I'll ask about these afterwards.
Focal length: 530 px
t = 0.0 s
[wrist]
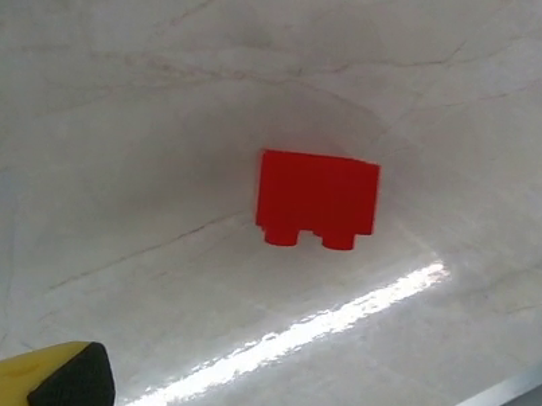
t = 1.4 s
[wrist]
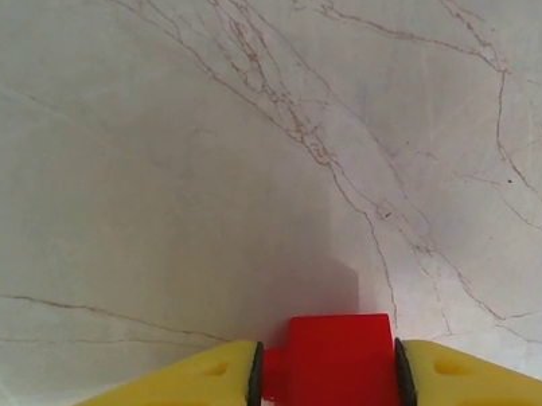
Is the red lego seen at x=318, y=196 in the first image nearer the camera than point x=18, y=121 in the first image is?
Yep.
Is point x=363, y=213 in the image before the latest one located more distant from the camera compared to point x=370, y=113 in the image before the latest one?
Nope.
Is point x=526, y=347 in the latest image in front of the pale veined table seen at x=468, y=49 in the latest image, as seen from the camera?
Nope.
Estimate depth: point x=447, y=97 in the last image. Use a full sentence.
The camera sees point x=447, y=97 in the last image at a depth of 3.6 inches.
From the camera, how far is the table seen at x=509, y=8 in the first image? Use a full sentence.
The table seen at x=509, y=8 in the first image lies at roughly 6.5 inches from the camera.
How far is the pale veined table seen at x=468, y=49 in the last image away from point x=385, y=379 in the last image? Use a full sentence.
As the crow flies, the pale veined table seen at x=468, y=49 in the last image to point x=385, y=379 in the last image is 2.3 inches.
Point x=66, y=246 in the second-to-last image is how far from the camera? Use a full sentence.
Looking through the camera, point x=66, y=246 in the second-to-last image is about 6.5 inches away.
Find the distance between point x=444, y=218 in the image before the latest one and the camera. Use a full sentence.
The range from the camera to point x=444, y=218 in the image before the latest one is 6.8 inches.
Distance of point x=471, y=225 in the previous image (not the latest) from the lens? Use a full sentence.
Point x=471, y=225 in the previous image (not the latest) appears at a camera distance of 6.9 inches.
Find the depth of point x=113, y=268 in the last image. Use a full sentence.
Point x=113, y=268 in the last image has a depth from the camera of 3.5 inches.
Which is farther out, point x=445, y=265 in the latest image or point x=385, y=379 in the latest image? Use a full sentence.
Of point x=445, y=265 in the latest image and point x=385, y=379 in the latest image, the one farther from the camera is point x=445, y=265 in the latest image.
